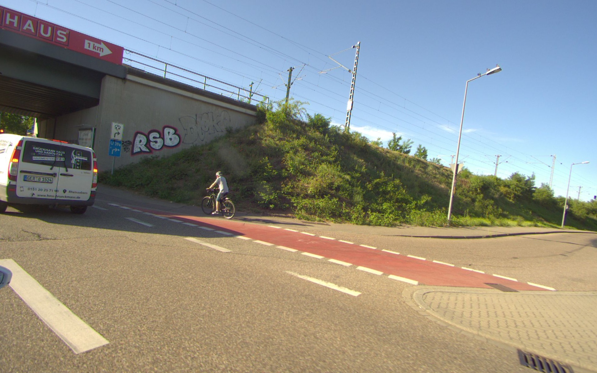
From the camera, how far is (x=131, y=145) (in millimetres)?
18791

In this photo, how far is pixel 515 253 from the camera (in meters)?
11.9

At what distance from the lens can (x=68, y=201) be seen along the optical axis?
25.1 feet

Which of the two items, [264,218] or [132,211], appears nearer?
[132,211]

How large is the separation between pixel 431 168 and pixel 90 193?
34.1 m

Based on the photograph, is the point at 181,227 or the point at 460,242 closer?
the point at 181,227

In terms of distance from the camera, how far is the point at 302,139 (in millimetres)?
20373

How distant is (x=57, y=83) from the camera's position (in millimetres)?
17823

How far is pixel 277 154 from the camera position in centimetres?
1859

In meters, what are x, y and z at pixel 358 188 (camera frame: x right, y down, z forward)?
(3.27, -0.34, 17.26)

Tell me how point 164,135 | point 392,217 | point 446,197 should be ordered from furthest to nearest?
1. point 446,197
2. point 164,135
3. point 392,217

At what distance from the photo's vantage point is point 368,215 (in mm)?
15822

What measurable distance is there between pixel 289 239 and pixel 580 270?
954 centimetres

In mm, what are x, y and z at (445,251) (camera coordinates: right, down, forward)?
(4773, 1796, 10067)

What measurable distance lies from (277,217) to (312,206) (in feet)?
7.52

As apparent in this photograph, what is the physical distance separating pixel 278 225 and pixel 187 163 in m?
9.22

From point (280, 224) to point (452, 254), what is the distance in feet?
19.6

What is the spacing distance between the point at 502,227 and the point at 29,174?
86.3 feet

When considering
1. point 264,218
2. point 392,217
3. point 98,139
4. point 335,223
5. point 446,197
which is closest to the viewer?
point 264,218

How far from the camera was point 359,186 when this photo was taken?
1764 cm

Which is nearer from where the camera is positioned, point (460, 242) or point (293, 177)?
point (460, 242)

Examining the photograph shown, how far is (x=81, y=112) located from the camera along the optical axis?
2151 centimetres

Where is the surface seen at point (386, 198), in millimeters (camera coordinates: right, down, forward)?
(5651, 219, 19974)
